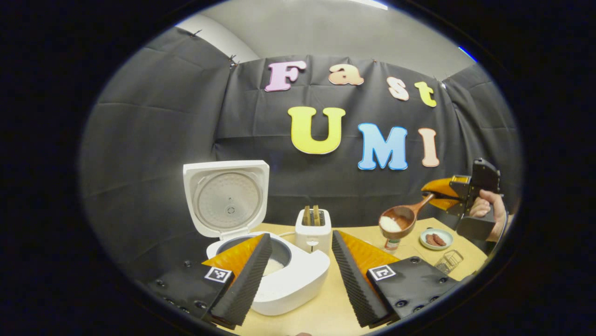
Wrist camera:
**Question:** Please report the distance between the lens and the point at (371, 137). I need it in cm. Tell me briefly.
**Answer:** Estimated at 83.1 cm.

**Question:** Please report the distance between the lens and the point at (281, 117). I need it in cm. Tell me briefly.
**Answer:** Estimated at 91.2 cm.

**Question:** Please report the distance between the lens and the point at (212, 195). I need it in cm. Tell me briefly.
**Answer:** Estimated at 35.5 cm.

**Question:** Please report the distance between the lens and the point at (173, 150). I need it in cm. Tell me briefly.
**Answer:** Estimated at 60.4 cm.

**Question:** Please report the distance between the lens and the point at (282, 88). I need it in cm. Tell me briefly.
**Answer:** Estimated at 91.3 cm.

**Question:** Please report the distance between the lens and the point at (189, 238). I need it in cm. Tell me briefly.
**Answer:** Estimated at 65.2 cm.

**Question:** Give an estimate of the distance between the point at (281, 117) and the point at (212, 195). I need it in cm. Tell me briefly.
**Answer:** Straight line: 73.8 cm.

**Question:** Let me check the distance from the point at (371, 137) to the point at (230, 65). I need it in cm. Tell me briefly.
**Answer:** Estimated: 134.9 cm.

